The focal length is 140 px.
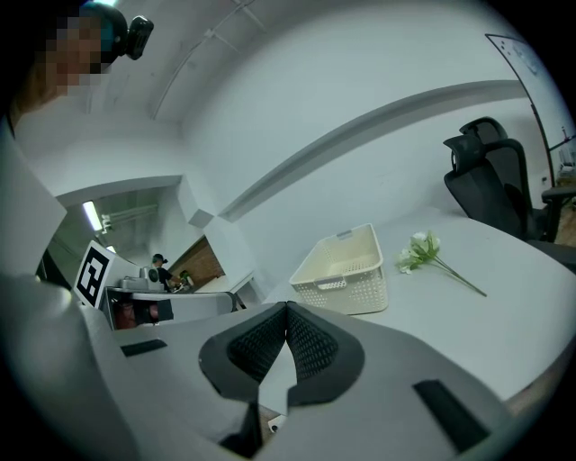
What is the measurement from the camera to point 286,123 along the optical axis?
907mm

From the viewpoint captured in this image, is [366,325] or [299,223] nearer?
[366,325]

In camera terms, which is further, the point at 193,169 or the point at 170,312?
the point at 193,169

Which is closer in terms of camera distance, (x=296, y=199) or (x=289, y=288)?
(x=289, y=288)

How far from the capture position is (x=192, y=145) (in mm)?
1372

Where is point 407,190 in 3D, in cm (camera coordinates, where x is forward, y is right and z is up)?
(81.0, 90.9, 31.3)

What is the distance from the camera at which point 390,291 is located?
313mm

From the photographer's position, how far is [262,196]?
1.322 m

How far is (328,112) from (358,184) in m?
0.586

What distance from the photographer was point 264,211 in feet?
4.454

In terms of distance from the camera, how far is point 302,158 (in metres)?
1.068

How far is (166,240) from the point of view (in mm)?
2513

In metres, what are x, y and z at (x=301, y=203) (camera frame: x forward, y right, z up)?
(1.189, 0.121, 0.247)

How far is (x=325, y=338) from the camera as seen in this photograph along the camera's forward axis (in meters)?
0.064

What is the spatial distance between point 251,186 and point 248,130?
0.531m

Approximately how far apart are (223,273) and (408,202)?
250.8 centimetres

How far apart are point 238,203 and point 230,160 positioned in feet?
1.500
